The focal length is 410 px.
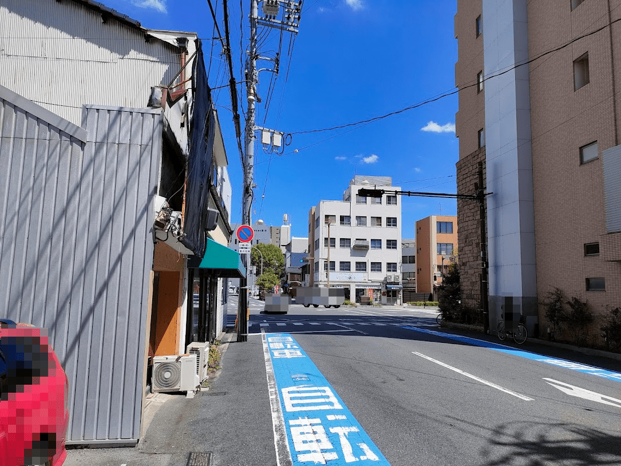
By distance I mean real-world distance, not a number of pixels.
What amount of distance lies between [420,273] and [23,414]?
62.7 m

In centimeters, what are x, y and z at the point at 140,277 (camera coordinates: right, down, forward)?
(-222, 58, 536)

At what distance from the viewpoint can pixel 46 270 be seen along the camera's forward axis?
16.8 feet

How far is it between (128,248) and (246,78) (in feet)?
40.7

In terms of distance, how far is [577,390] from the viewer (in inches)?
329

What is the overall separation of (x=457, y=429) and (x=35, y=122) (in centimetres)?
702

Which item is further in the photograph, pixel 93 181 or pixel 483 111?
pixel 483 111

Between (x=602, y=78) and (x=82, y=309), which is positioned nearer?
(x=82, y=309)

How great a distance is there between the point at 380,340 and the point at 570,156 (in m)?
9.95

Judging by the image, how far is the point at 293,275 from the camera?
2980 inches

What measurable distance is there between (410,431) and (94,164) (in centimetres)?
560

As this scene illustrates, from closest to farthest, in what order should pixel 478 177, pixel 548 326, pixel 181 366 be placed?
pixel 181 366 < pixel 548 326 < pixel 478 177

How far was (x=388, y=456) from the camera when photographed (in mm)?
4883

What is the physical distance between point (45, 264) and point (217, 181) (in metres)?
10.0

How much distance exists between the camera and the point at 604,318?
13.4m

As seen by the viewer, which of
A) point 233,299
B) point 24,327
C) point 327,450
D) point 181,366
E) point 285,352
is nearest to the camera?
point 24,327

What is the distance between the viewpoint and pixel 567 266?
15.4 meters

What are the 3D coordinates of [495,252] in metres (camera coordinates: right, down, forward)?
(8.74, 0.90, 19.31)

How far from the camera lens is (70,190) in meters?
5.30

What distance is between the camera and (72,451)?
4832 mm

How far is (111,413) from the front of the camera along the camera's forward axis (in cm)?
505

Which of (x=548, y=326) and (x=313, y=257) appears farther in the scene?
(x=313, y=257)

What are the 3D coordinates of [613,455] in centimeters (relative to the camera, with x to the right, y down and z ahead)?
(363, 267, 491)
